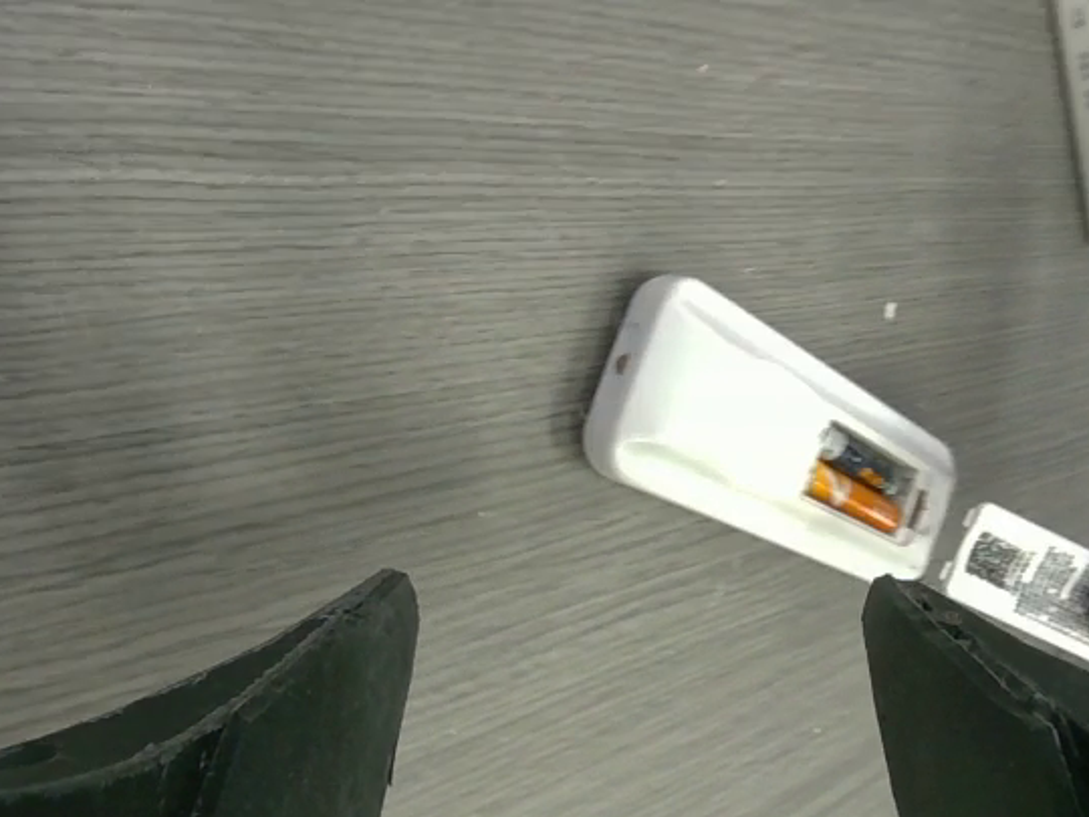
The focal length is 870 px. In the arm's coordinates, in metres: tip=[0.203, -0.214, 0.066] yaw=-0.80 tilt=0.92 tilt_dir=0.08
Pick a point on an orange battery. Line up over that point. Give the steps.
Orange battery: pixel (839, 493)
Going straight down, the gripper lands at: (491, 530)
Error right in the image ~ 0.095 m
Error up in the image ~ -0.001 m
Image right, in the arm's axes = (cos(yaw), sin(yaw)) = (cos(-0.80), sin(-0.80)) = (0.697, -0.717)
Image up, in the arm's axes = (-sin(yaw), cos(yaw)) = (0.717, 0.697)
Move = error right * image right + error up * image up = 0.095 * (0.697, -0.717) + (-0.001) * (0.717, 0.697) = (0.065, -0.069) m
Target = tip + move = (0.203, -0.214) + (0.065, -0.069) = (0.268, -0.283) m
Distance to move = sqrt(0.065**2 + (-0.069)**2) = 0.095 m
Lined up to begin with (within 0.02 m)? 0.095 >= 0.02, so no
